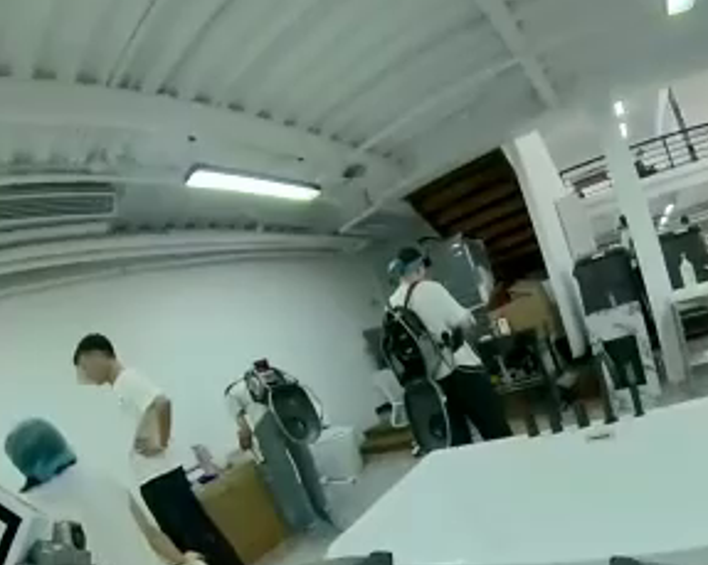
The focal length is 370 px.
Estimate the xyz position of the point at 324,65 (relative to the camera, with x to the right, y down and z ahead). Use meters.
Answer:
(-0.271, -1.482, 2.611)

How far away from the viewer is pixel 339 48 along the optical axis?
2.480m

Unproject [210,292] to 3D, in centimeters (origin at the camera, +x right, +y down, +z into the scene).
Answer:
(-143.8, 6.6, 396.2)

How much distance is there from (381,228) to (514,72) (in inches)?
108.76

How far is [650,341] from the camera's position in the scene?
2474 mm

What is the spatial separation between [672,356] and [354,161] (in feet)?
11.708

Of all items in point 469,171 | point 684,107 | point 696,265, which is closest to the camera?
point 696,265

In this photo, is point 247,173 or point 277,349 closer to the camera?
point 247,173

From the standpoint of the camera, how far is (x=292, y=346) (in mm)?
4269

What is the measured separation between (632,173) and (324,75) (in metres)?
2.744

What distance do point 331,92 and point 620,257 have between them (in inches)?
114.24

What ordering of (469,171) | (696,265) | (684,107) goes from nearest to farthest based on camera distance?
(696,265), (684,107), (469,171)

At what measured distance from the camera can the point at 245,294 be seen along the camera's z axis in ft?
13.779

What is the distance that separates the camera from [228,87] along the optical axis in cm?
254.9

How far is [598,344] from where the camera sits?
9.018 ft

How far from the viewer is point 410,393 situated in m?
2.334

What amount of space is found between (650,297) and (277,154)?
3.460m

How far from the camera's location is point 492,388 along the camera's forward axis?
2257mm

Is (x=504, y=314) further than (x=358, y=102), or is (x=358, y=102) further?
(x=504, y=314)

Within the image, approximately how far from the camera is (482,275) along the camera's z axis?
179.08 inches

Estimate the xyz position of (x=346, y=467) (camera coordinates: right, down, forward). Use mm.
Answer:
(-148, 1673, 3253)

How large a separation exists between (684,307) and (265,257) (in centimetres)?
441.2
